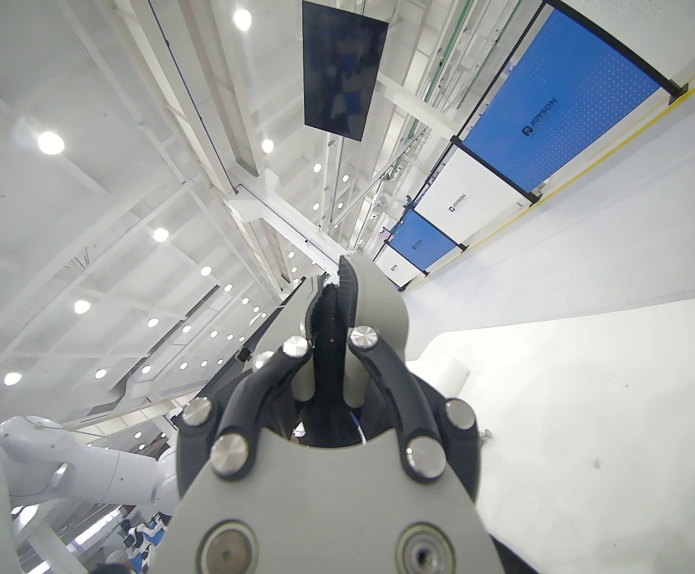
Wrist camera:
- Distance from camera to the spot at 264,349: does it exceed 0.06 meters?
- yep
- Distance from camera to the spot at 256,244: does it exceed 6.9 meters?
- nope
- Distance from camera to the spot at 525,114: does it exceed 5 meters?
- nope
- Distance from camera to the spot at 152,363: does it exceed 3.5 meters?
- yep
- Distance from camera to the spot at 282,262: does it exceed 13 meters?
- nope
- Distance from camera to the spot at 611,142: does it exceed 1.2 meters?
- yep
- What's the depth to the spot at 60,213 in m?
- Roughly 2.71 meters.
